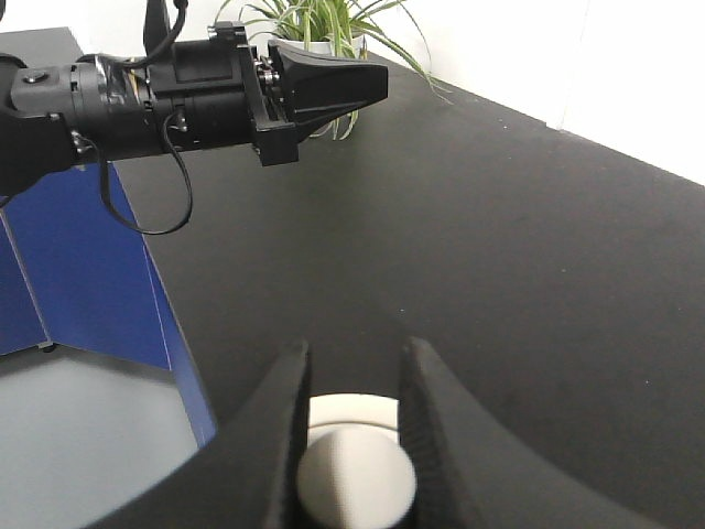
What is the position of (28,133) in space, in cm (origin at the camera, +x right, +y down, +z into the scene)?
(-16.9, -5.9, 28.5)

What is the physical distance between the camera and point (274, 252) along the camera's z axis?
633 millimetres

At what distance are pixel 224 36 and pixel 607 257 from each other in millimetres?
517

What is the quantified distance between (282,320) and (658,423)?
1.079 feet

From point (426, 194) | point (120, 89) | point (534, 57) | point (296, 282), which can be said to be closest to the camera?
point (120, 89)

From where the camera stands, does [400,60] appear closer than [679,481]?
No

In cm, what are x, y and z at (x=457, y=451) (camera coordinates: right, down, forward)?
(1.5, 2.9, 7.8)

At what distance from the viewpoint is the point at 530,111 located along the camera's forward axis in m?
1.046

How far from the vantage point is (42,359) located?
1490 mm

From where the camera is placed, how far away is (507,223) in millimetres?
710

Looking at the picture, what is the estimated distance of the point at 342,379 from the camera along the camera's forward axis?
0.465m

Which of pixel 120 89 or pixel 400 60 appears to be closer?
pixel 120 89

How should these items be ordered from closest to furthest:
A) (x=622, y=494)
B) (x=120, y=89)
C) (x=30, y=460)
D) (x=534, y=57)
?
(x=120, y=89) → (x=622, y=494) → (x=534, y=57) → (x=30, y=460)

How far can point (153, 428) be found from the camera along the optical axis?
4.227ft

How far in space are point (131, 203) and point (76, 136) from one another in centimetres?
45.9

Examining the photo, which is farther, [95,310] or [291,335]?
[95,310]

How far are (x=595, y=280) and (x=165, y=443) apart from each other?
103.8cm

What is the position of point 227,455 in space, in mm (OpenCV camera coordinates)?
(-18, 30, 79)

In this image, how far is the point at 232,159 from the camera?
0.871 meters

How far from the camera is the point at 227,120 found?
310 millimetres

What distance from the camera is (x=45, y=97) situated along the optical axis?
0.946 feet

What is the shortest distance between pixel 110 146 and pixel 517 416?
1.147 ft

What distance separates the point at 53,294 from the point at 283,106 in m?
1.291
